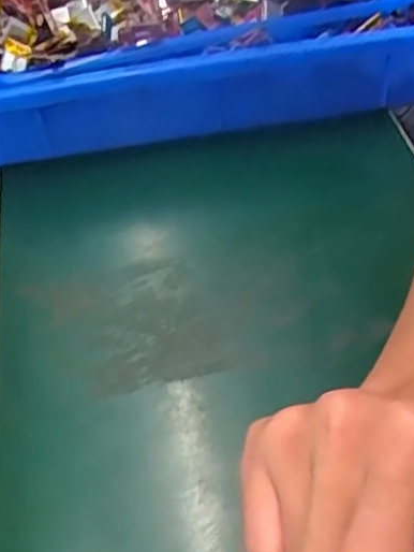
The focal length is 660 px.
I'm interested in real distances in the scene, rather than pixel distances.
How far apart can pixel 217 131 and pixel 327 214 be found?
4.80 inches

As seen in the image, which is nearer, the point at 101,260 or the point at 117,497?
the point at 117,497

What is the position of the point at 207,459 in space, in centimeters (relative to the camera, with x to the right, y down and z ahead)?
(0.0, 9.2, 32.2)

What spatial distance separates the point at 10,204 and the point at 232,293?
18.3 cm

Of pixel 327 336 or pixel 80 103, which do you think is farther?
pixel 80 103

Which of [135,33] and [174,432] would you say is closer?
[174,432]

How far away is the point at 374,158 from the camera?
0.479m

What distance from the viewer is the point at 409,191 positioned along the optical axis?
1.455ft

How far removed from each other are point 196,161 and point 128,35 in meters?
0.095

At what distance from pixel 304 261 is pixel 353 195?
2.66 inches

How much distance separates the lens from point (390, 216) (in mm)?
436

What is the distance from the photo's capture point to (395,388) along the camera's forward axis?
279mm

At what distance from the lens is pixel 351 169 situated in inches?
18.84

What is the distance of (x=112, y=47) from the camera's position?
0.479 metres

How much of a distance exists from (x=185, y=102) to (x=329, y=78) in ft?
0.340

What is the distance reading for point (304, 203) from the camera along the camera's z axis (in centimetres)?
46.2

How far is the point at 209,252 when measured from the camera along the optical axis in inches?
17.23

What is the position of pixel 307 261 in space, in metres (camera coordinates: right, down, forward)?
(0.062, -0.007, 0.422)

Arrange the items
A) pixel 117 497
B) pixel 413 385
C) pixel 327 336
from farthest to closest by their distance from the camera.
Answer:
1. pixel 327 336
2. pixel 117 497
3. pixel 413 385

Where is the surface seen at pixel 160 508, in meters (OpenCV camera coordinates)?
(-0.022, 0.111, 0.304)

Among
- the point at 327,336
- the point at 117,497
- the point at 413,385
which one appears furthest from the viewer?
the point at 327,336

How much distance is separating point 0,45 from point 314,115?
0.230 meters

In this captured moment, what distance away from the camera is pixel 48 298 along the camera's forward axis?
411 mm
